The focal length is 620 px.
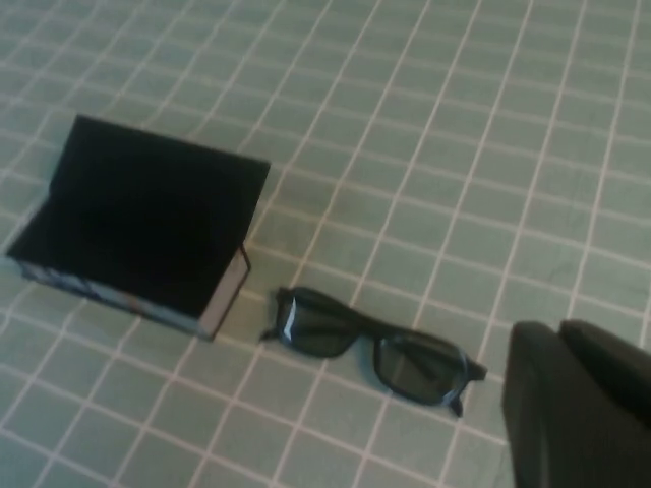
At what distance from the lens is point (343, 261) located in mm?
525

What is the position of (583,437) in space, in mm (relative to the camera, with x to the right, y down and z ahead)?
(29, 21, 71)

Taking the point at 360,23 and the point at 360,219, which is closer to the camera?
the point at 360,219

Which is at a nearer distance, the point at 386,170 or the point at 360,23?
the point at 386,170

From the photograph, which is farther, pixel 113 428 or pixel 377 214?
pixel 377 214

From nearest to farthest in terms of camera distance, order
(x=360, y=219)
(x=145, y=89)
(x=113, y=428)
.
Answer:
(x=113, y=428), (x=360, y=219), (x=145, y=89)

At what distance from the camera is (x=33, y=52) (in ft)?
2.490

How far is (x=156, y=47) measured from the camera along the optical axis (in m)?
0.743

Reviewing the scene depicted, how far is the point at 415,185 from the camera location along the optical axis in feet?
1.877

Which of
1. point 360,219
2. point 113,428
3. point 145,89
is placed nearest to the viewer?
point 113,428

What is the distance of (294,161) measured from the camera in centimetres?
60.6

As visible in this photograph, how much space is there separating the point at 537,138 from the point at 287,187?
24.3 cm

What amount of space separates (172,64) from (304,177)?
25.0 centimetres

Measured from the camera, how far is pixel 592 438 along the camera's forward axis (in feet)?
0.230

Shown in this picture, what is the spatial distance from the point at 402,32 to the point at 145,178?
0.364 meters

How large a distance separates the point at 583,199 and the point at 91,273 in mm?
417

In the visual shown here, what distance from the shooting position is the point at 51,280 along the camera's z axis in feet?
1.691

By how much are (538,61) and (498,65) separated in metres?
0.041

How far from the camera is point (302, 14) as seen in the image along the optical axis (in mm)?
754

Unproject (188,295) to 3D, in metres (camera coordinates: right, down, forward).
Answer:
(-0.100, 0.028, 0.459)

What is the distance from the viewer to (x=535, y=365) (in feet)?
0.311

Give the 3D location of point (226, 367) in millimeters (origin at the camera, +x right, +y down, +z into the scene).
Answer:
(-75, 85, 475)

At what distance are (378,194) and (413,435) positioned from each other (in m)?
0.229
